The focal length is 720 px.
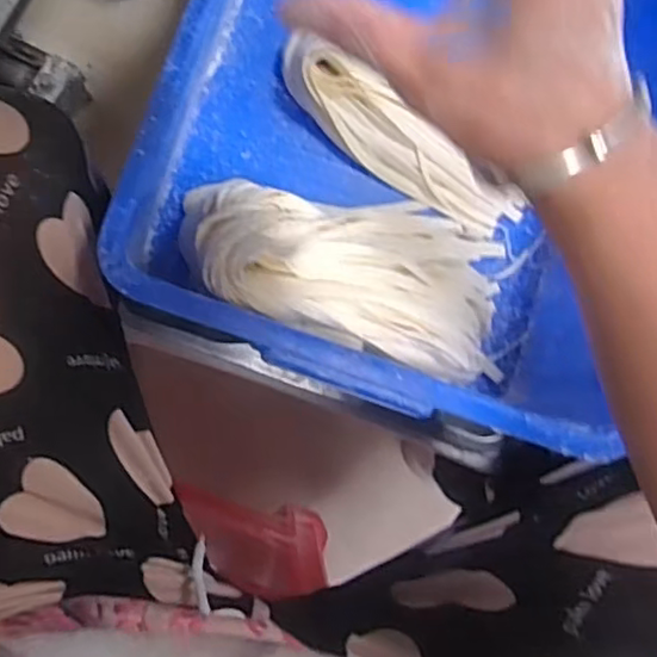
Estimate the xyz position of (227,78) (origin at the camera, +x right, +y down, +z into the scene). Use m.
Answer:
(-0.078, -0.193, 0.520)

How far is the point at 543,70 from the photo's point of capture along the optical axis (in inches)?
8.52

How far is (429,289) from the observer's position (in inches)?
19.01

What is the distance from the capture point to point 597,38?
0.218 meters

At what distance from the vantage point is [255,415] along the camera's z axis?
89.2 centimetres

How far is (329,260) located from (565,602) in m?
0.239

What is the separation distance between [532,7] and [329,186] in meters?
0.339

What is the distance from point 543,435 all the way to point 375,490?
0.574 metres

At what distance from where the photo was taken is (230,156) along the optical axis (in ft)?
1.710

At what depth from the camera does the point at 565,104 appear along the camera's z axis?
222mm

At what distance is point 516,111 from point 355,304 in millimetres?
244

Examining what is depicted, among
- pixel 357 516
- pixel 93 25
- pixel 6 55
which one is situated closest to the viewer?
pixel 6 55

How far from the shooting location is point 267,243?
414mm

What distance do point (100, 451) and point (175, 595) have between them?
0.091m

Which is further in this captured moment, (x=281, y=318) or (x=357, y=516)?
(x=357, y=516)

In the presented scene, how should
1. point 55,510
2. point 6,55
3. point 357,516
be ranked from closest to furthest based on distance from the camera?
point 55,510, point 6,55, point 357,516

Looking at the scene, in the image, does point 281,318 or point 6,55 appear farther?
point 6,55

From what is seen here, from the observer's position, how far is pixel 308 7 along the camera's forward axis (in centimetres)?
21.0

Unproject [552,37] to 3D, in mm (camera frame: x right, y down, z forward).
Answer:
(67, -88, 213)

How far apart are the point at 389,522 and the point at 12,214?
2.359ft

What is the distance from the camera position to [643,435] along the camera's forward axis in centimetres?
29.4

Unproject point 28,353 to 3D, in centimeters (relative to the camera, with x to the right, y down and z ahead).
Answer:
(-17.1, 1.2, 39.7)

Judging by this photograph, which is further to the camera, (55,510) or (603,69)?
(55,510)
